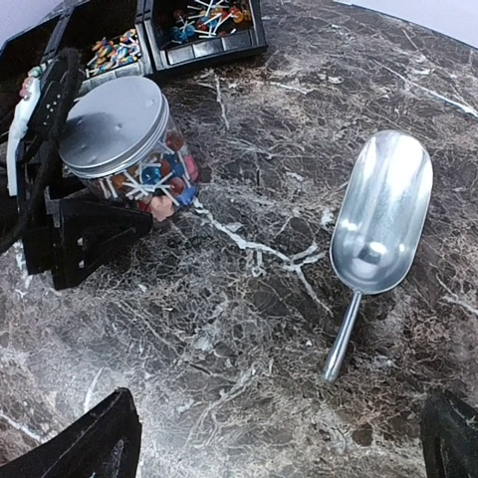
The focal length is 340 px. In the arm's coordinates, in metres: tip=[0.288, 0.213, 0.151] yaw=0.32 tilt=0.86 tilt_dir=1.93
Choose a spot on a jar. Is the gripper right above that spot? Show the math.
Jar: pixel (123, 144)
Going straight down, the gripper lands at: (290, 393)
Error right in the picture ≈ -0.099 m
Error up in the picture ≈ 0.140 m
Picture right, in the arm's axes = (cos(yaw), sin(yaw)) = (cos(0.32), sin(0.32)) = (0.949, 0.315)
Picture up, in the arm's axes = (-sin(yaw), cos(yaw)) = (-0.315, 0.949)
Move = error right × picture right + error up × picture up = -0.099 × (0.949, 0.315) + 0.140 × (-0.315, 0.949) = (-0.138, 0.102) m
Goal = tip + move = (0.288, 0.213) + (-0.138, 0.102) = (0.150, 0.315) m
Distance to move = √((-0.138)² + 0.102²) = 0.172 m
Lined up (within 0.02 m)? 0.172 ≥ 0.02, so no
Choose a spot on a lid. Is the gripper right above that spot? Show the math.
Lid: pixel (115, 126)
Going straight down, the gripper lands at: (290, 393)
Error right in the picture ≈ -0.111 m
Error up in the picture ≈ 0.158 m
Picture right, in the arm's axes = (cos(yaw), sin(yaw)) = (cos(0.32), sin(0.32)) = (0.949, 0.315)
Picture up, in the arm's axes = (-sin(yaw), cos(yaw)) = (-0.315, 0.949)
Move = error right × picture right + error up × picture up = -0.111 × (0.949, 0.315) + 0.158 × (-0.315, 0.949) = (-0.155, 0.115) m
Goal = tip + move = (0.288, 0.213) + (-0.155, 0.115) = (0.133, 0.328) m
Distance to move = √((-0.155)² + 0.115²) = 0.193 m
Lined up (within 0.02 m)? 0.193 ≥ 0.02, so no
